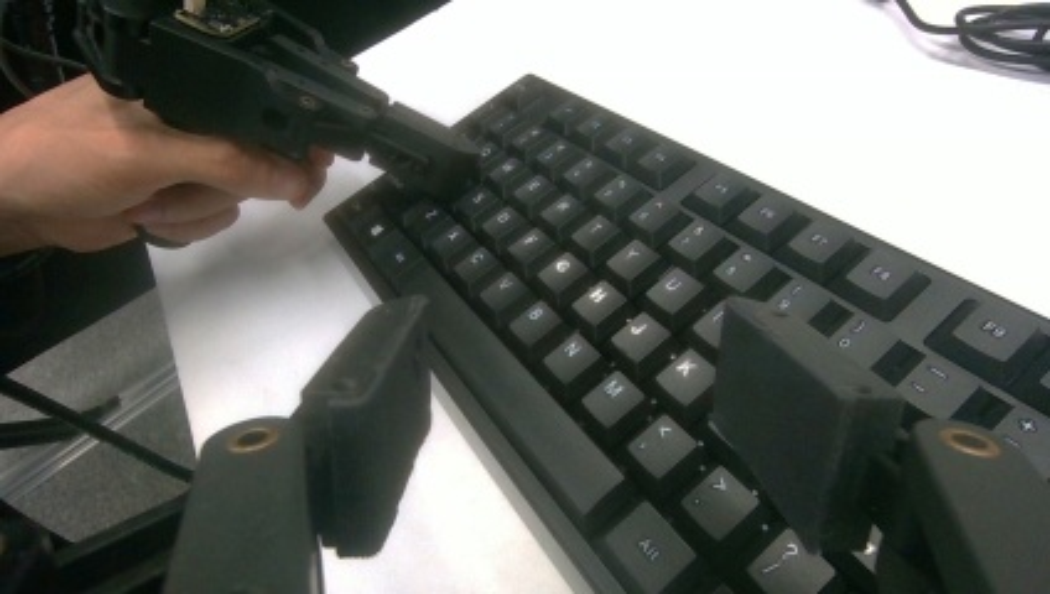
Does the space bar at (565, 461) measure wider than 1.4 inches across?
no
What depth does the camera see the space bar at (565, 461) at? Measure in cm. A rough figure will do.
14 centimetres
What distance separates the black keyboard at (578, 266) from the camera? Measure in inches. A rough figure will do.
7 inches
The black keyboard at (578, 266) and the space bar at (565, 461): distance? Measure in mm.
67 millimetres
